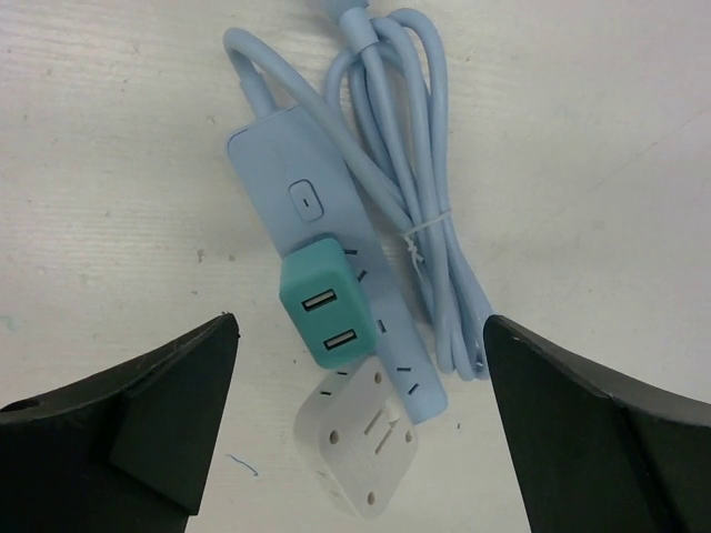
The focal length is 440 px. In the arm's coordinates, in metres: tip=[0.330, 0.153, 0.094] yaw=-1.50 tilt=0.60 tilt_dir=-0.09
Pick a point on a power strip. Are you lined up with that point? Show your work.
Power strip: at (294, 177)
Spot straight below the gripper: (356, 311)
Offset right in the picture ≈ -0.022 m
Offset up in the picture ≈ 0.047 m
Picture right, in the arm's axes = (cos(yaw), sin(yaw)) = (cos(-1.50), sin(-1.50)) = (0.071, -0.997)
Picture up, in the arm's axes = (-sin(yaw), cos(yaw)) = (0.997, 0.071)
Move = offset right × picture right + offset up × picture up = -0.022 × (0.071, -0.997) + 0.047 × (0.997, 0.071) = (0.045, 0.025) m
Target = tip + move = (0.330, 0.153) + (0.045, 0.025) = (0.375, 0.178) m
Distance to move = √(0.045² + 0.025²) = 0.051 m
Lined up (within 0.02 m)? 0.051 ≥ 0.02, so no
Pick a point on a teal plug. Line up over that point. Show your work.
Teal plug: at (322, 294)
Spot straight below the gripper: (356, 311)
Offset right in the picture ≈ -0.013 m
Offset up in the picture ≈ 0.007 m
Picture right, in the arm's axes = (cos(yaw), sin(yaw)) = (cos(-1.50), sin(-1.50)) = (0.071, -0.997)
Picture up, in the arm's axes = (-sin(yaw), cos(yaw)) = (0.997, 0.071)
Move = offset right × picture right + offset up × picture up = -0.013 × (0.071, -0.997) + 0.007 × (0.997, 0.071) = (0.006, 0.013) m
Target = tip + move = (0.330, 0.153) + (0.006, 0.013) = (0.336, 0.166) m
Distance to move = √(0.006² + 0.013²) = 0.014 m
Lined up to begin with (within 0.02 m)? 0.014 < 0.02, so yes
